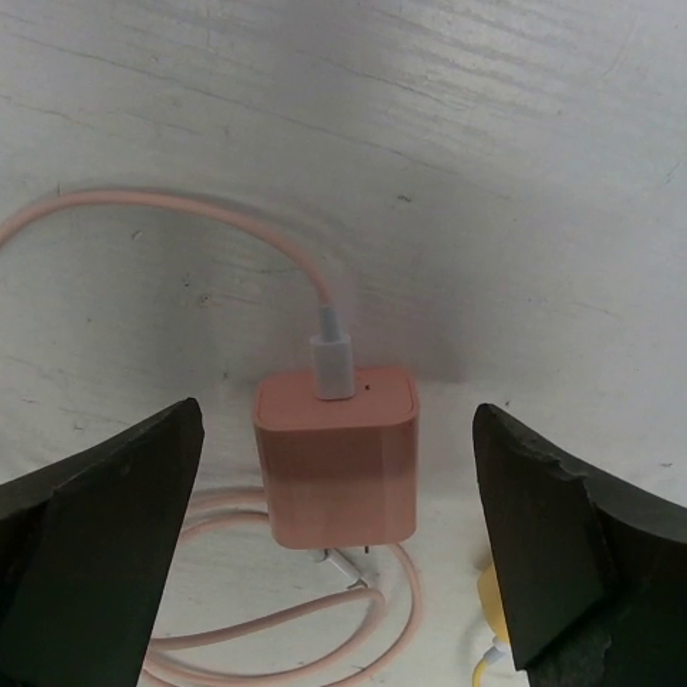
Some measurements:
Query: What is the Euclidean distance from the gripper fingertips to the small salmon-pink cube-shaped charger plug? In cm, please. Answer in JSON.
Result: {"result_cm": 1.5}
